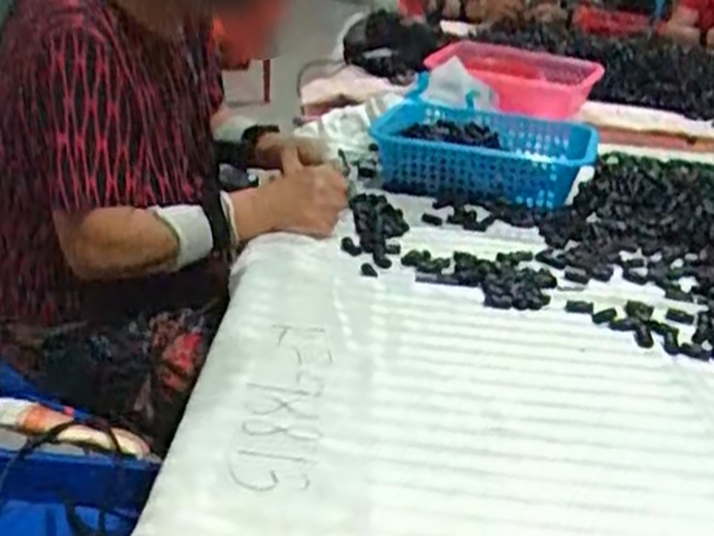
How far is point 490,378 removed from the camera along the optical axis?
0.753m

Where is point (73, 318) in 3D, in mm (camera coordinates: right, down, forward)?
(-340, 60, 1051)

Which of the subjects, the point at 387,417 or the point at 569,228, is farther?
the point at 569,228

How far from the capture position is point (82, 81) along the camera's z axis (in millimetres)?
833

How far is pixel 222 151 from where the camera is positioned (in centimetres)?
119.1

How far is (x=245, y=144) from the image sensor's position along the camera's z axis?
3.932ft

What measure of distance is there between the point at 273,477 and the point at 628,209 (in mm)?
717

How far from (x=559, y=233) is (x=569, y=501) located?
530 mm

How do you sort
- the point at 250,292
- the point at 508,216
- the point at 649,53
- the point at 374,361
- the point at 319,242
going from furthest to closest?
the point at 649,53 > the point at 508,216 > the point at 319,242 > the point at 250,292 > the point at 374,361

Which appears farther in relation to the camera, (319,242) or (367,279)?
(319,242)

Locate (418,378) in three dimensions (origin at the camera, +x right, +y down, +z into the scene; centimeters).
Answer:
(5.3, 9.5, 74.5)

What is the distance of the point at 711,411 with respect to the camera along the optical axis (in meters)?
0.738

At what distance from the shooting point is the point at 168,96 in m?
1.130

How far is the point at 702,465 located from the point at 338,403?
0.938ft

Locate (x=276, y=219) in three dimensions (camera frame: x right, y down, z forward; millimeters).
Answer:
(-98, -59, 1059)

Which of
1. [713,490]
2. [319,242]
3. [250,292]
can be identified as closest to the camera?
[713,490]

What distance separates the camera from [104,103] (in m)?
0.873

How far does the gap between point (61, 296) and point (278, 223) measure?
0.882ft

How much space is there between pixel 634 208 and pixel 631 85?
31.90 inches

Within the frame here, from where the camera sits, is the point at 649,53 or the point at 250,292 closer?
the point at 250,292

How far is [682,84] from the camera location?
186.4 centimetres

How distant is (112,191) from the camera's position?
1056 millimetres

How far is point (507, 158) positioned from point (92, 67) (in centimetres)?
55.1
